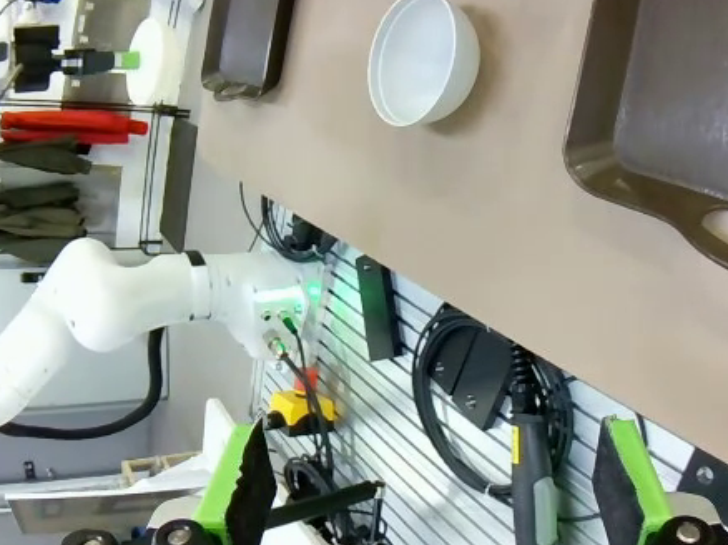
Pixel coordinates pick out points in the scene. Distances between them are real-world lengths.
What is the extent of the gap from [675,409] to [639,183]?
14.1 centimetres

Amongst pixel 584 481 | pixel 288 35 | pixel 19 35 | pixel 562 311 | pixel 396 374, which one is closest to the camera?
pixel 562 311

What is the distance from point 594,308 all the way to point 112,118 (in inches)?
145.08

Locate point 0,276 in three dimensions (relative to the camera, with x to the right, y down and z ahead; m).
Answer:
(-2.498, 0.033, 3.619)

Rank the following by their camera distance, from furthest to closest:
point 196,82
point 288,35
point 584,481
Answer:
point 196,82
point 288,35
point 584,481

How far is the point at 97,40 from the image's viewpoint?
3.143 meters

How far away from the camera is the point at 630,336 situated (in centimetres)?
35.4

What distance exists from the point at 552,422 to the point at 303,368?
1.530 feet

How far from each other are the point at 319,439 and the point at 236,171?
436 mm

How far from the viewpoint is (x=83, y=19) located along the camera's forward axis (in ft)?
9.946

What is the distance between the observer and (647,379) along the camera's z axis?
34.3 centimetres

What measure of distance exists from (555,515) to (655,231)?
0.342 m

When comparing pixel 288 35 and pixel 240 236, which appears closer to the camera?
pixel 288 35

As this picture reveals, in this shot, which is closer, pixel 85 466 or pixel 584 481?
pixel 584 481

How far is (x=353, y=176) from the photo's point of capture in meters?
0.618

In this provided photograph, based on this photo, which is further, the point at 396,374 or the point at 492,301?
the point at 396,374

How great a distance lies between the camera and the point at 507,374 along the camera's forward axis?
2.030 ft

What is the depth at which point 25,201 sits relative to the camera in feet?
11.558

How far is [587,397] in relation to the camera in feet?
1.806

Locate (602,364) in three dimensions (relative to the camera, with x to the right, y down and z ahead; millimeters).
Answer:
(157, 62, 373)

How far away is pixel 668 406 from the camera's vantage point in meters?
0.330

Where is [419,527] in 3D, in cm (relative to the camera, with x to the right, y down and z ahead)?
(7.2, 35.1, 77.6)

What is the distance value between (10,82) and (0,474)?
4.759 meters
